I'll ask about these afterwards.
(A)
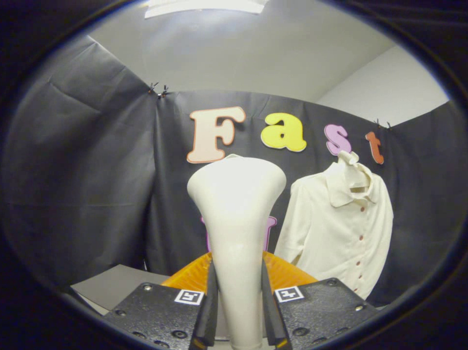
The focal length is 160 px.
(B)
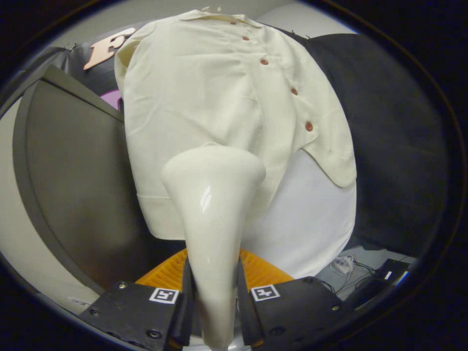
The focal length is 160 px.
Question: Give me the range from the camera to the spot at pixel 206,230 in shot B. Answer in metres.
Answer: 0.10 m

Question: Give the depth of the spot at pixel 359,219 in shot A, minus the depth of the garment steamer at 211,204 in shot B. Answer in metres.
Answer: 0.20 m

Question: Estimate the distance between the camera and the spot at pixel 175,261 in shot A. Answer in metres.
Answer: 0.58 m

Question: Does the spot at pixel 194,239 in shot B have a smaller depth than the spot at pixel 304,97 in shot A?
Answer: yes

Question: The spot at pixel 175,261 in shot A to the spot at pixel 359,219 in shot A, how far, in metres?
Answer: 0.73 m

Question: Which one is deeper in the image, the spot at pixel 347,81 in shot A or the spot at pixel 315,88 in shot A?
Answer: the spot at pixel 315,88 in shot A

